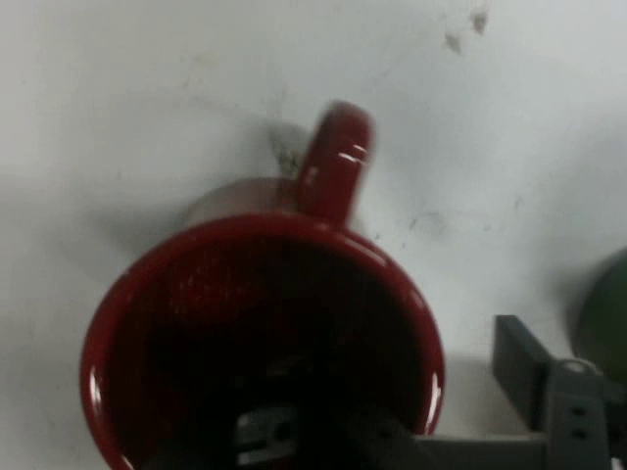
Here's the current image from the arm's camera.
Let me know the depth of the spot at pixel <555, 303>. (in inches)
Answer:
10.1
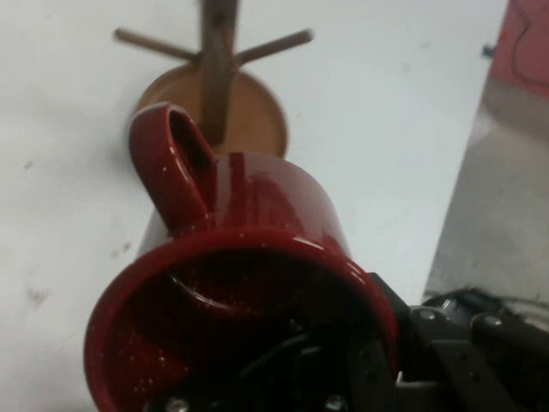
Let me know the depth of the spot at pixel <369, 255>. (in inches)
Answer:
20.2
